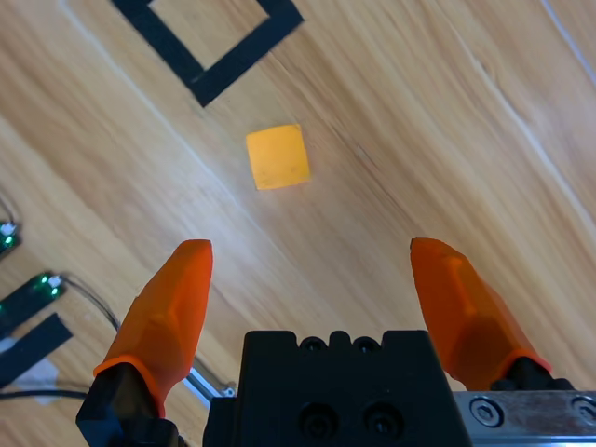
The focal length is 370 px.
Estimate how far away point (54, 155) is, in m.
0.28
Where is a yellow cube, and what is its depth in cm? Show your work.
Pixel: (277, 157)
Endpoints: (272, 127), (284, 186)
Size in pixels = sqrt((284 - 272)^2 + (186 - 127)^2) = 60 px
Physical size: about 4.0 cm
Distance = focal length * physical size / size in pixels = 370 * 4.0 / 60 = 24.7 cm
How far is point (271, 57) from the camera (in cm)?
27.9
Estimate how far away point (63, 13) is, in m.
0.27
